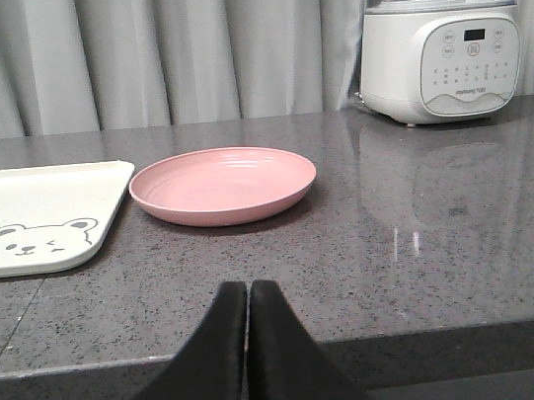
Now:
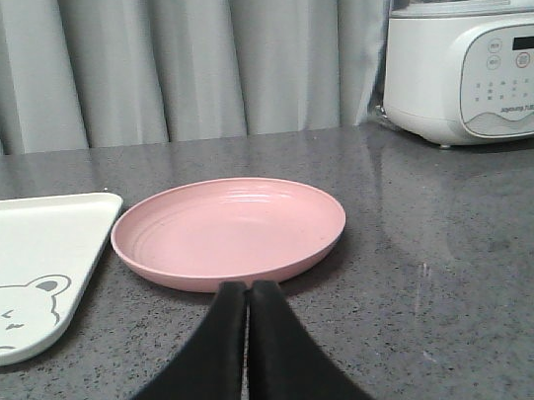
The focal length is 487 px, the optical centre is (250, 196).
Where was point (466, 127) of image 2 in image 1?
[426, 108]
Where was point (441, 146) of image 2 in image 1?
[407, 125]
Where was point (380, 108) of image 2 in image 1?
[358, 94]
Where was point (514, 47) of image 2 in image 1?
[466, 38]
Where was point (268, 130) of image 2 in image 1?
[260, 115]
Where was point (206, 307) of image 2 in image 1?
[205, 236]
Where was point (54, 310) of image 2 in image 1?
[87, 239]
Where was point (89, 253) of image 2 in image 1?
[110, 203]
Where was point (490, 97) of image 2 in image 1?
[446, 81]
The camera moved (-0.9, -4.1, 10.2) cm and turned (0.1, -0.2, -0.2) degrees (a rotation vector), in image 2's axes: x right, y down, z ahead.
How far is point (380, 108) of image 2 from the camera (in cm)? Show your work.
In image 1: (358, 94)
Lens distortion: small
With the camera's turn undone = (358, 94) rotated by (-0.1, 0.2, 0.2) degrees = (360, 95)
Parallax in x = 360 - 380 = -20 px
Pixels from centre = 360 - 250 = 110 px
Depth = (focal length * move right - pixels from centre * move ahead) / parallax = (487 * (-0.9) - 110 * 10.2) / (-20) = (-438.3 - 1122) / (-20) = -1560.3 / (-20) = 78.0 cm
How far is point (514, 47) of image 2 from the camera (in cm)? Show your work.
In image 1: (466, 38)
Lens distortion: small
With the camera's turn undone = (466, 38) rotated by (-0.1, 0.2, 0.2) degrees = (468, 39)
Parallax in x = 468 - 514 = -46 px
Pixels from centre = 468 - 250 = 218 px
Depth = (focal length * move right - pixels from centre * move ahead) / parallax = (487 * (-0.9) - 218 * 10.2) / (-46) = (-438.3 - 2223.6) / (-46) = -2661.9 / (-46) = 57.9 cm
